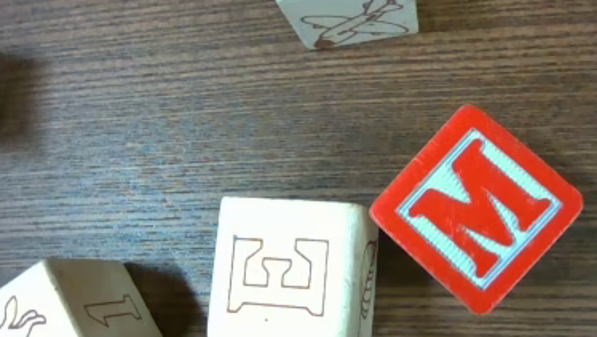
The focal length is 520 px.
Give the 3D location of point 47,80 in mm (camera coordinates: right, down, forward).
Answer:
(-75, -26, 167)

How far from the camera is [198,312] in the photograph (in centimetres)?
14.0

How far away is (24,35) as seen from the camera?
173mm

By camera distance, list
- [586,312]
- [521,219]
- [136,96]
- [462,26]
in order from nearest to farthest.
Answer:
1. [521,219]
2. [586,312]
3. [462,26]
4. [136,96]

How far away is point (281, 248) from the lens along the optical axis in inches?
4.16

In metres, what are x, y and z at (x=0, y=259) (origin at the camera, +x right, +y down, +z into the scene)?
(-0.086, 0.027, 0.160)

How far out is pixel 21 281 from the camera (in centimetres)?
12.2

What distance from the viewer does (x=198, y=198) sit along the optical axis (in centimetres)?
14.6

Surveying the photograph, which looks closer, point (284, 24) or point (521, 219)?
point (521, 219)

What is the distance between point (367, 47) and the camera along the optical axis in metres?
0.141

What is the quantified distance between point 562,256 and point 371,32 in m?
0.074

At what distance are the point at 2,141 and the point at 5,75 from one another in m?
0.021

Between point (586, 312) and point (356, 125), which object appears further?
point (356, 125)

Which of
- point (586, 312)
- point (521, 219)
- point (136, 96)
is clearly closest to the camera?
point (521, 219)

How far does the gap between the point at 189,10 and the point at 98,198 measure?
60 mm

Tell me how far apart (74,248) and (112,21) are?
68mm

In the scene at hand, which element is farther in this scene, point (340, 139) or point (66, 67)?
point (66, 67)

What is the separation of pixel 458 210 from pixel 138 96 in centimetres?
10.2

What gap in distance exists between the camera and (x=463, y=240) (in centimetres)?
9.5

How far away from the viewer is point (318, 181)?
138 mm

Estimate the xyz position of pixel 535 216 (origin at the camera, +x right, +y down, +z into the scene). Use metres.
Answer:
(0.045, 0.009, 0.092)

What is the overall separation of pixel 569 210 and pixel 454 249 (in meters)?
0.023

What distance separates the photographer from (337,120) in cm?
13.9
